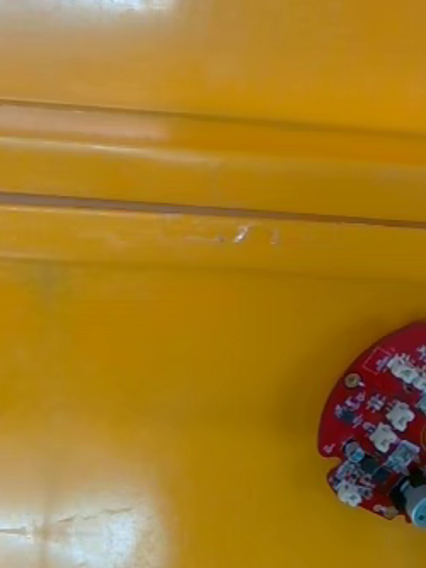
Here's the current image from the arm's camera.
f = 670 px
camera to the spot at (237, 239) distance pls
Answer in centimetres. 18.4
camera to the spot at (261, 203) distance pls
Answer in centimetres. 18.1
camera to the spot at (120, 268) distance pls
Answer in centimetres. 25.2
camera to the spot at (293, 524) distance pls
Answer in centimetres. 28.3
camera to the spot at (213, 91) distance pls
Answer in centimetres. 23.4
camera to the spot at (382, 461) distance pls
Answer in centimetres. 26.2
